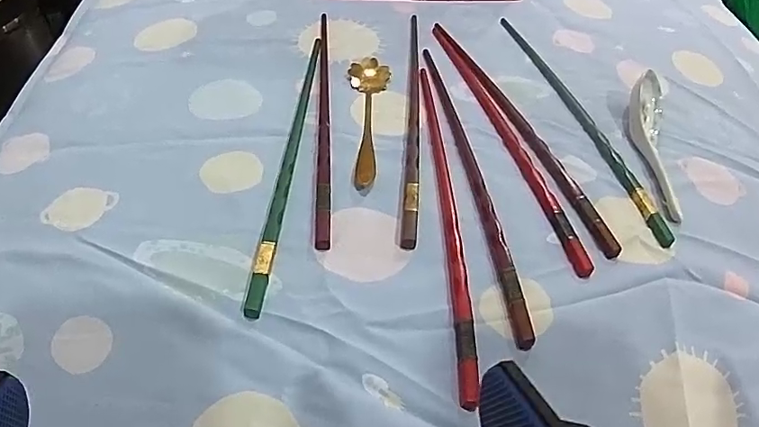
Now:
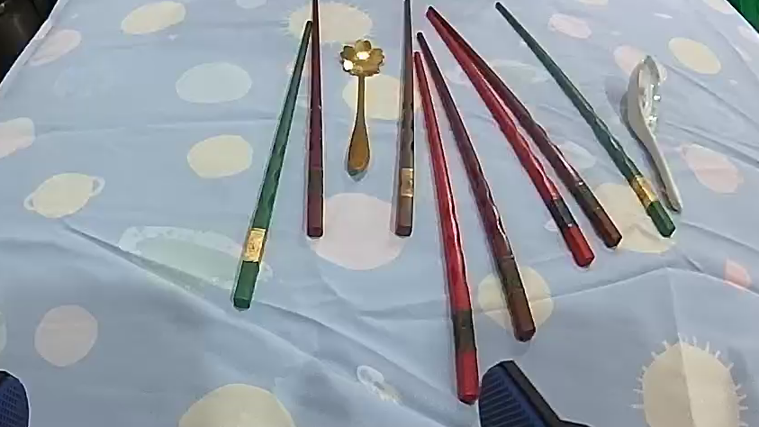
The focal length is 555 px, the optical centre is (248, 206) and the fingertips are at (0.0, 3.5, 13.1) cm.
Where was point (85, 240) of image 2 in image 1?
[99, 252]
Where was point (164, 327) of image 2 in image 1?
[176, 337]
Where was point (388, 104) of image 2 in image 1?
[394, 120]
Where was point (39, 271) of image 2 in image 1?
[54, 283]
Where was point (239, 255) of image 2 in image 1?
[249, 267]
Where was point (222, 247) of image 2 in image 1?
[233, 260]
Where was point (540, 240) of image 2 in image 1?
[541, 253]
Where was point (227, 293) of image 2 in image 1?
[237, 304]
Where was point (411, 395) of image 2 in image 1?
[414, 402]
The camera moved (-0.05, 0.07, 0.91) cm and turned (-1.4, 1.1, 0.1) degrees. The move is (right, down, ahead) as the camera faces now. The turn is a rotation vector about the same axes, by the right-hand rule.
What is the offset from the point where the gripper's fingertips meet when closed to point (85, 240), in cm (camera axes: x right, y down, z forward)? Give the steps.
Match in image 1: (99, 252)
Lens distortion: small
Corrected for the turn = (99, 252) rotated by (1.4, -1.1, -0.1) degrees = (88, 239)
Shift in x = 88 − 85 = 3 px, too small to triangulate
Depth ≈ 26.8 cm
Right of the camera ≈ -8.2 cm
Down from the camera ≈ 1.7 cm
From the fingertips = (right, down, depth) − fingertips = (-8.2, 1.7, 26.8) − (0.0, 3.5, 13.1) = (-8.2, -1.8, 13.7) cm
Between the fingers? no
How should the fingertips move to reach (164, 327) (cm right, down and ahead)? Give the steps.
Match in image 1: (176, 337)
Lens distortion: small
Corrected for the turn = (176, 337) rotated by (1.4, -1.1, -0.1) degrees = (166, 323)
Shift in y = 323 − 327 = -4 px, too small to triangulate
Depth ≈ 23.0 cm
Right of the camera = (x − centre x) × depth / focal length = (164 − 248) × 23.0 / 555 = -3.5 cm
Down from the camera = (y − centre y) × depth / focal length = (327 − 206) × 23.0 / 555 = 5.0 cm
From the fingertips = (right, down, depth) − fingertips = (-3.5, 5.0, 23.0) − (0.0, 3.5, 13.1) = (-3.5, 1.5, 9.9) cm
Between the fingers? no
